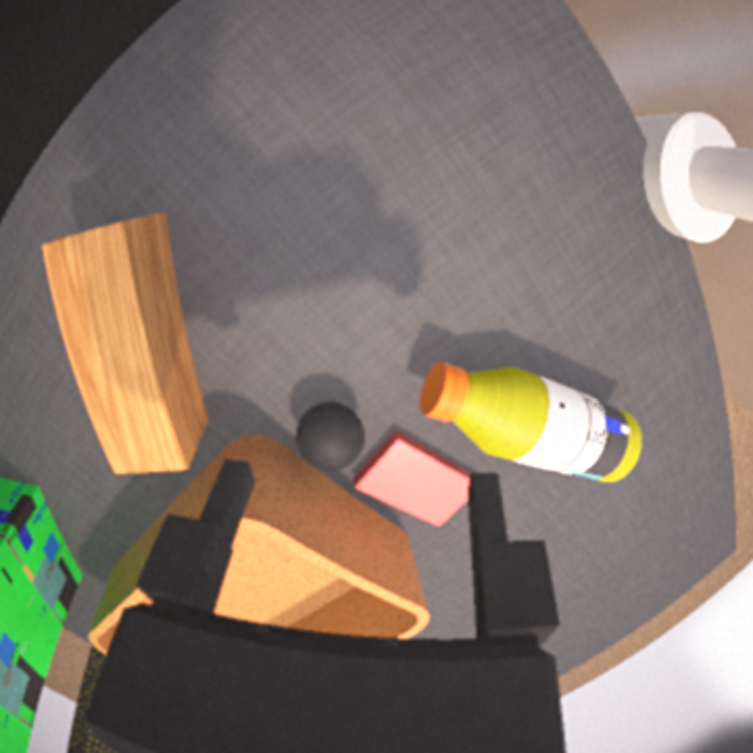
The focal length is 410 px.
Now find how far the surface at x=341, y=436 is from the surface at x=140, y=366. 0.107m.
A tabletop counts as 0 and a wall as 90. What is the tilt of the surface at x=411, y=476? 0°.
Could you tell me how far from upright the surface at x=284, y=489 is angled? 0°.
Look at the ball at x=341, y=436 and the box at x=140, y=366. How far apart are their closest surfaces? 0.056m.
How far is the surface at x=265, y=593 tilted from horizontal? 0°.
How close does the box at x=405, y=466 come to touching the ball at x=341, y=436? 0.020m.
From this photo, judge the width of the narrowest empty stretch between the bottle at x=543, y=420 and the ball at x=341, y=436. 0.034m.
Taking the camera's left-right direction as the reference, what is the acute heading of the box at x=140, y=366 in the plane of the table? 86°.
